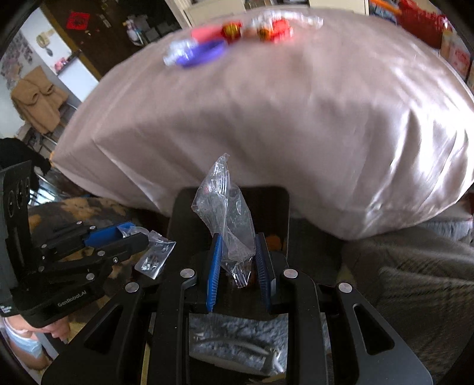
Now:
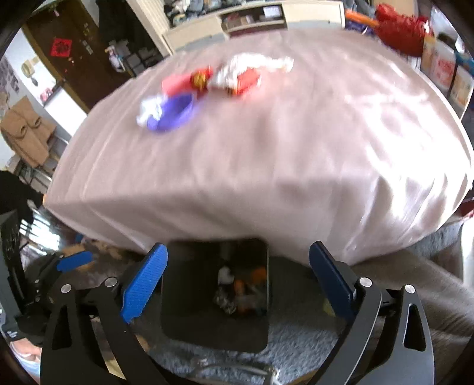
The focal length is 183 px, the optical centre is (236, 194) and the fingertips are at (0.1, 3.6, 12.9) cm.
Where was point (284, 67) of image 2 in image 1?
[315, 24]
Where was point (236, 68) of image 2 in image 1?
[271, 16]
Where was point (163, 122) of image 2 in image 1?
[193, 58]
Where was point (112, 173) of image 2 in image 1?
[131, 106]
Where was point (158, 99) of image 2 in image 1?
[188, 43]
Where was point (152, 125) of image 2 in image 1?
[181, 62]
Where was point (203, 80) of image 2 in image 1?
[235, 29]
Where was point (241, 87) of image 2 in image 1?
[274, 32]
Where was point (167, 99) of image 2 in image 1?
[197, 43]
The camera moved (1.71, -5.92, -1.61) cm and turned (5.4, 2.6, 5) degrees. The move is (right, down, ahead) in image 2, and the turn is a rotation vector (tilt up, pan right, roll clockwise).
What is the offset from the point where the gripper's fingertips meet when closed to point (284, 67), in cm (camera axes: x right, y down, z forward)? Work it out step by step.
Match in image 1: (315, 24)
Lens distortion: too large to triangulate
Depth by eye ~ 20.2 cm
Right of the camera ~ 6.6 cm
Down from the camera ~ -17.7 cm
Offset = (right, down, depth) - fingertips = (6.6, -17.7, 20.2) - (0.1, 3.6, 12.9) = (6.5, -21.3, 7.3) cm
Between the fingers? no
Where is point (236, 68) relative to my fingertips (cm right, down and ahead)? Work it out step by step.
Match in image 1: (271, 16)
Lens distortion: too large to triangulate
Depth by eye ~ 17.9 cm
Right of the camera ~ 0.0 cm
Down from the camera ~ -15.0 cm
Offset = (right, down, depth) - fingertips = (0.0, -15.0, 17.9) - (0.1, 3.6, 12.9) = (-0.1, -18.6, 5.0) cm
Between the fingers? no
